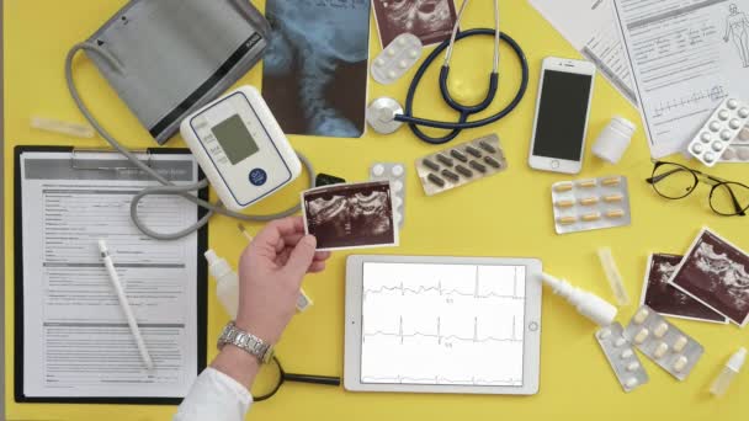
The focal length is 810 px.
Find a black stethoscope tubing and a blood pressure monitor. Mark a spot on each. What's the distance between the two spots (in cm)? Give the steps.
Black stethoscope tubing: at (456, 104), depth ≈ 98.7 cm
Blood pressure monitor: at (240, 148), depth ≈ 93.7 cm
Gap in the image plane ≈ 26.1 cm
Depth gap = 98.7 - 93.7 = 5.0 cm
Total distance = √(gap in the image plane² + depth gap²) = √(26.1² + 5.0²) = 26.6 cm
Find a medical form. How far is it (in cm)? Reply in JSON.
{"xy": [83, 284], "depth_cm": 100.4}
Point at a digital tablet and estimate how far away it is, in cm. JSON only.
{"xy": [442, 324], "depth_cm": 99.9}
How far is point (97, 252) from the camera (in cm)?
100.1
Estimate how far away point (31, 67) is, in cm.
99.2
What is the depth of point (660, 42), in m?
0.999
